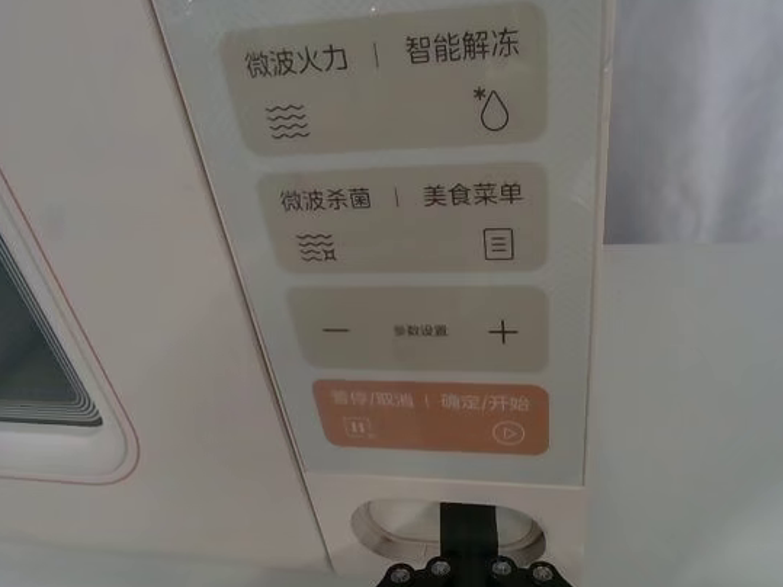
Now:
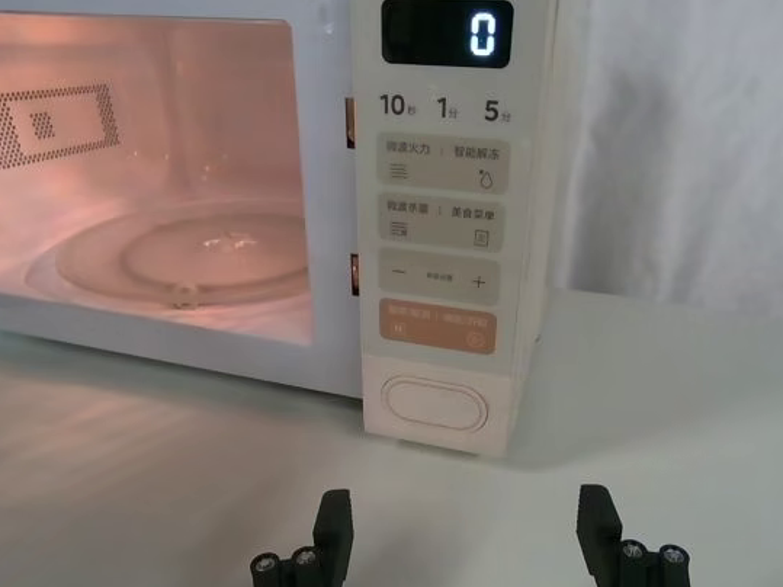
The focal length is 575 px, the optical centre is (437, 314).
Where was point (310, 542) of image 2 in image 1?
out of view
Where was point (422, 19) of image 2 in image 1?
out of view
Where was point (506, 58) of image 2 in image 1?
out of view
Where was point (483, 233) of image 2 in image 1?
[500, 233]
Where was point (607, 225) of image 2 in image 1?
[628, 152]
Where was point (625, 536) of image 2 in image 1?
out of view
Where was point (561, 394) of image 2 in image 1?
[631, 427]
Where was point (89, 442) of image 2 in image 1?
out of view
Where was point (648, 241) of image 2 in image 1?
[684, 165]
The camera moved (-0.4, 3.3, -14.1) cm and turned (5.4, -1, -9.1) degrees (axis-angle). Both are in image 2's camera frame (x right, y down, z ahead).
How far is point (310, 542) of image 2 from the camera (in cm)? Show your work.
Match in image 1: out of view, so can't triangulate
Depth ≈ 27.1 cm
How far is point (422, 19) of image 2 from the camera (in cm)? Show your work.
Match in image 1: out of view, so can't triangulate
Depth ≈ 22.4 cm
